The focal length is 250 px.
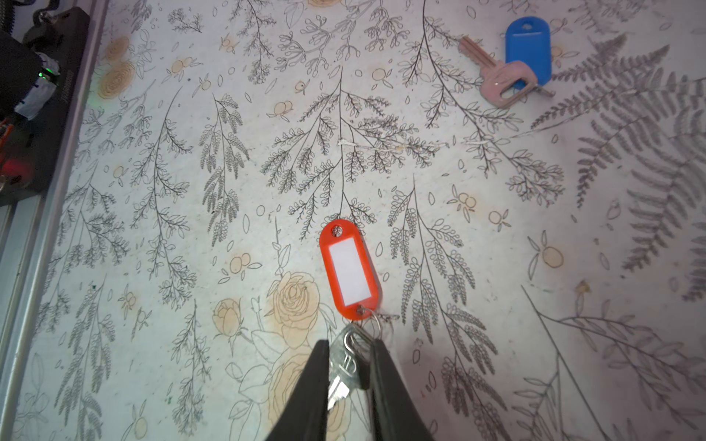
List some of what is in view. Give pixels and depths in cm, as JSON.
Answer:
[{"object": "silver key", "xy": [346, 363], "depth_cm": 11.5}, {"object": "blue tag", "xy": [528, 50], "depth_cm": 13.8}]

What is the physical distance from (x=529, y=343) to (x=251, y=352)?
0.420 feet

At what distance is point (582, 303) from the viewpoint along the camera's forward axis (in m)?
0.103

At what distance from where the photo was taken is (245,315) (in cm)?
13.3

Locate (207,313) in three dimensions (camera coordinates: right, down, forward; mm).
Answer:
(-78, 52, 138)

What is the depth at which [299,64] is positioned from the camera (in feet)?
0.588

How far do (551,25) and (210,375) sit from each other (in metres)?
0.263

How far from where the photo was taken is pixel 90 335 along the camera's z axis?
0.150 metres

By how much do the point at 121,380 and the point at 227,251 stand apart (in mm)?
86

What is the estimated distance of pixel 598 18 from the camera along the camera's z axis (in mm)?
139

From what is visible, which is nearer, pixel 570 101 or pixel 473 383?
pixel 473 383

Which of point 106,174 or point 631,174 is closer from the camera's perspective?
point 631,174

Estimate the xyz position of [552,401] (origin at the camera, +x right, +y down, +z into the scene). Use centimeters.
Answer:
(7.9, 6.8, 9.6)

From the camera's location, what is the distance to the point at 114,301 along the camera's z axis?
15.4cm

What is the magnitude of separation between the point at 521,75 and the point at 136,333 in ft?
0.840

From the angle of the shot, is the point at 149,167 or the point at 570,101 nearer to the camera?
the point at 570,101

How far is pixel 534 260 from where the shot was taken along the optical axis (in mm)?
111

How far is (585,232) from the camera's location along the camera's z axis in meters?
0.110
